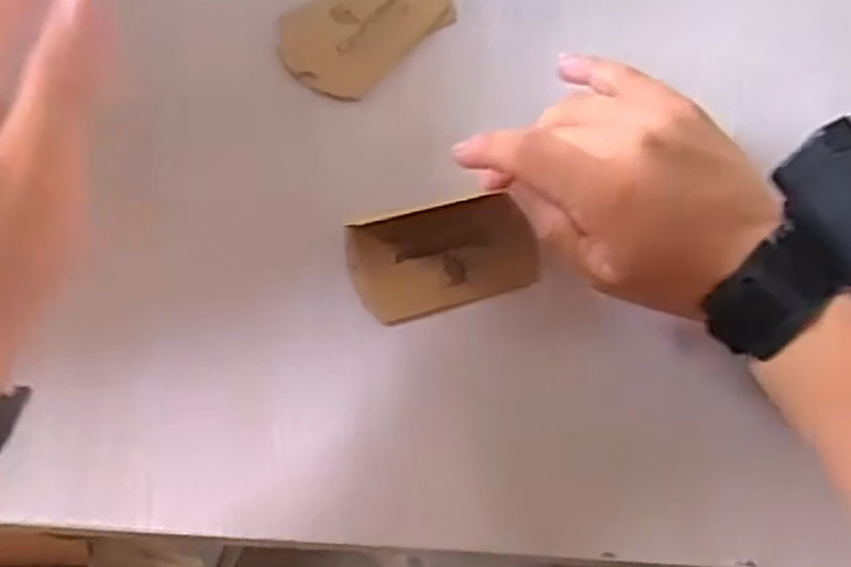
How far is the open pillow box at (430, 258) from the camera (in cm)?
43.3
